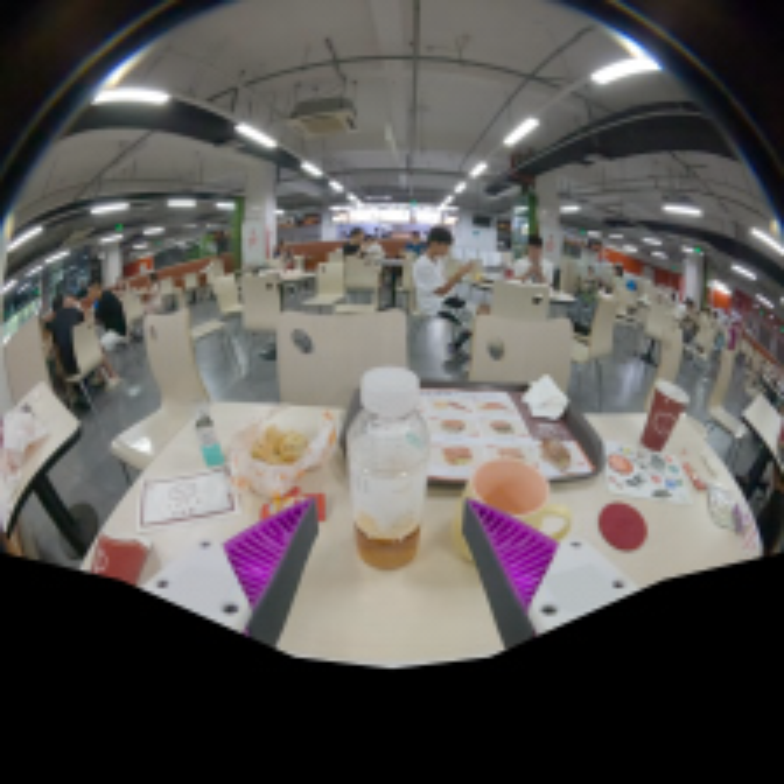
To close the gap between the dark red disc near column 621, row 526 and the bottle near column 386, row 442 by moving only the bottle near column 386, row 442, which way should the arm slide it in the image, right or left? right
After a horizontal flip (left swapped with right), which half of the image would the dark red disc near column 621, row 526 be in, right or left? left
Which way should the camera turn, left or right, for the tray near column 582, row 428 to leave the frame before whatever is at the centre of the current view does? left
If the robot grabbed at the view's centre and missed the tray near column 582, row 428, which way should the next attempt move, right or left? right
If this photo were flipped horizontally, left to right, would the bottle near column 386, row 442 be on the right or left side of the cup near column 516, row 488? right
